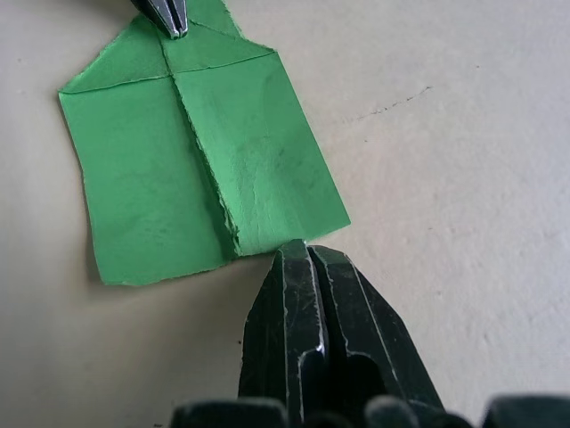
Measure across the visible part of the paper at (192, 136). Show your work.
Physical size ≈ 7.6 cm
Edge pixels: (82, 170), (298, 105)
Apparent size = √((298 − 82)² + (170 − 105)²) = 226 px
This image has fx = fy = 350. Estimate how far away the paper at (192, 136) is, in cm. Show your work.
Depth = focal length × physical size / apparent size = 350 × 7.6 / 226 = 11.8 cm
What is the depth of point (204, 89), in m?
0.126
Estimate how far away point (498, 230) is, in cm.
11.1
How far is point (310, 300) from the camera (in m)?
0.066
